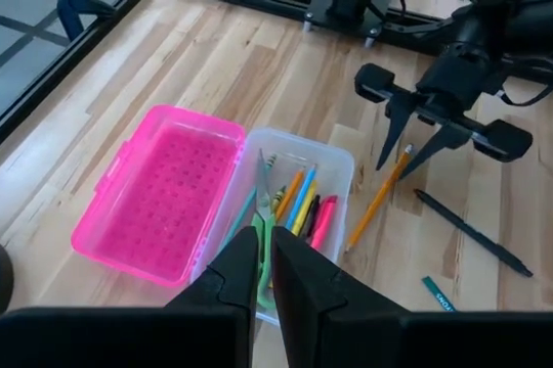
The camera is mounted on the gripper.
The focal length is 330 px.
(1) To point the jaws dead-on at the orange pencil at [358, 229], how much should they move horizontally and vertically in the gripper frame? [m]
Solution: right by 0.134, then down by 0.127
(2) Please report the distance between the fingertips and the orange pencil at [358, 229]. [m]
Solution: 0.316
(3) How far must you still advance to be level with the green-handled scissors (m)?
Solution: 0.254
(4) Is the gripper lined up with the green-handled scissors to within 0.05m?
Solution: No.
